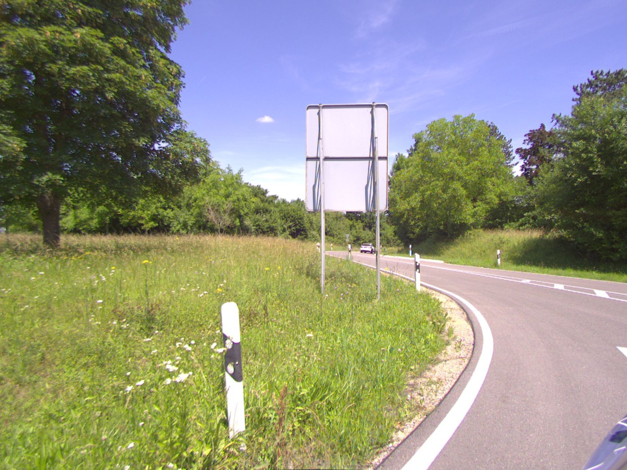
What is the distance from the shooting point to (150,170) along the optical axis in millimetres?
13996

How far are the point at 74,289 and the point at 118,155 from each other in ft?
24.3

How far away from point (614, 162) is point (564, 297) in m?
13.4

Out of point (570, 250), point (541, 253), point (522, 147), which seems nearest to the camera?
point (570, 250)

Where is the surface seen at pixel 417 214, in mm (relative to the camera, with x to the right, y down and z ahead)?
(12008, -2325, 44955)

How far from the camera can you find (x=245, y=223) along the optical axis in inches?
1934

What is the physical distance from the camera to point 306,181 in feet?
31.2

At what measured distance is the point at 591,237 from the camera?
63.7ft

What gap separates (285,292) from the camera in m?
7.72

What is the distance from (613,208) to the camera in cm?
1870

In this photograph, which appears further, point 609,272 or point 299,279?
point 609,272

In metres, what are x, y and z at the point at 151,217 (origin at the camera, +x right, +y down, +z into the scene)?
(-17.98, -1.88, 43.50)

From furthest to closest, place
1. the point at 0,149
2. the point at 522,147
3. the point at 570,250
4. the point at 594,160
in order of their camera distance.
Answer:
the point at 522,147, the point at 570,250, the point at 594,160, the point at 0,149

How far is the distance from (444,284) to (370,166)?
15.3 feet

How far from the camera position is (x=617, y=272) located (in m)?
17.6

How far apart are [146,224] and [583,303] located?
4165cm

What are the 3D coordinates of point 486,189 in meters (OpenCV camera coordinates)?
(15.48, -3.89, 34.51)

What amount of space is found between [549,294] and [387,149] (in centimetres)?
564

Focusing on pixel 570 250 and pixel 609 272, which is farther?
pixel 570 250

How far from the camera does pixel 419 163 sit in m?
35.4

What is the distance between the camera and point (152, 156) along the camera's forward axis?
14.5 m

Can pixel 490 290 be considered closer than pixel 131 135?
Yes

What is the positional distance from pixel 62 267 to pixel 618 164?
23105 mm
